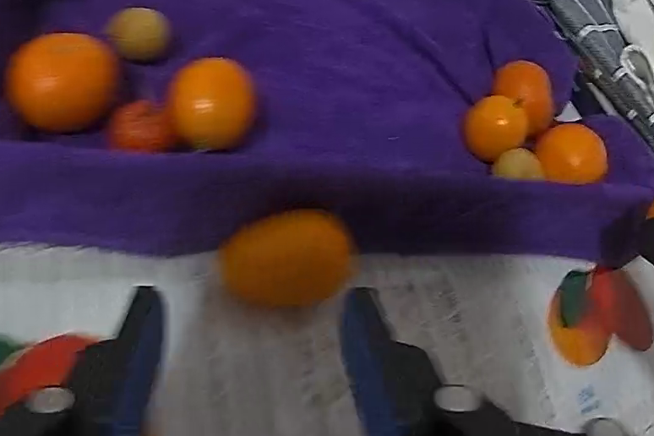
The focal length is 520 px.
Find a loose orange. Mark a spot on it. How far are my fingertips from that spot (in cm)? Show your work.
Where the fingertips would meet: at (255, 303), depth ≈ 13.1 cm
Loose orange: at (286, 255), depth ≈ 15.3 cm
Ahead = object depth - fingertip depth = 15.3 - 13.1 = 2.2 cm
Right of the fingertips ≈ 0.9 cm
Down from the fingertips ≈ -0.9 cm
Total distance = √(ahead² + right² + down²) = √(2.2² + 0.9² + (-0.9)²) = 2.5 cm
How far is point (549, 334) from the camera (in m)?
0.187
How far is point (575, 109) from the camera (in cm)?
28.1
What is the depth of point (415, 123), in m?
0.243
